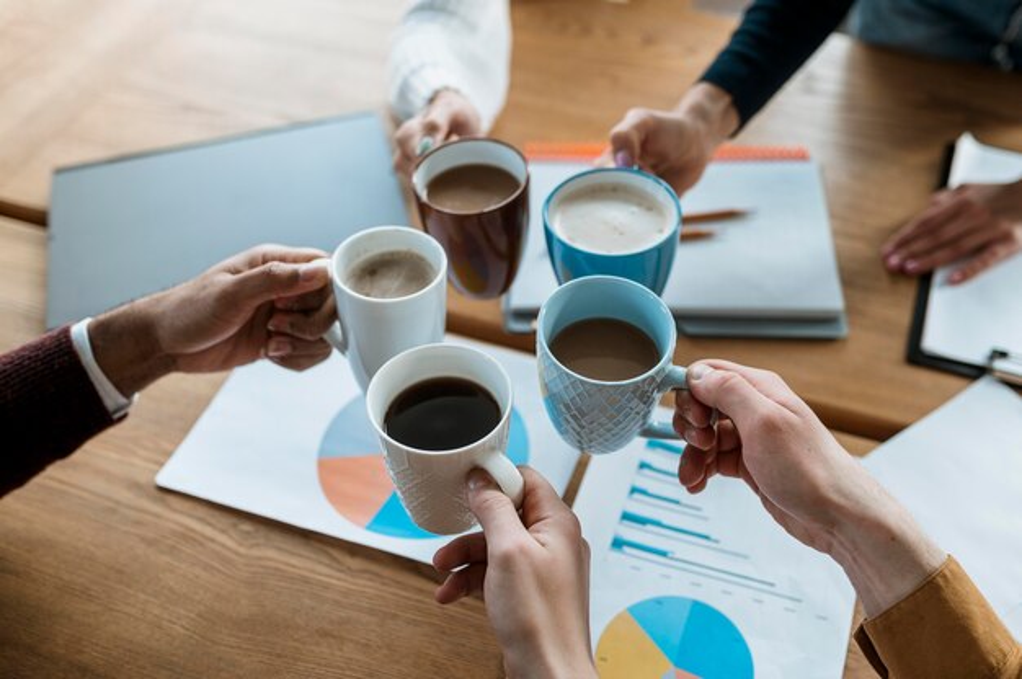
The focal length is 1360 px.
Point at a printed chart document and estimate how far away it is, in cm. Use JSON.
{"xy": [333, 452], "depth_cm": 98.0}
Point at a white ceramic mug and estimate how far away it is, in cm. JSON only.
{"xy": [453, 465], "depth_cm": 79.9}
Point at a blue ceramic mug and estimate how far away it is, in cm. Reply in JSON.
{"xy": [598, 399], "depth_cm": 82.9}
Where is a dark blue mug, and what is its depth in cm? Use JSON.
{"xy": [624, 260], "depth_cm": 89.9}
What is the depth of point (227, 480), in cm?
96.3
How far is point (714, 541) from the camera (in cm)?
93.1
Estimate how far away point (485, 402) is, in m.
0.866
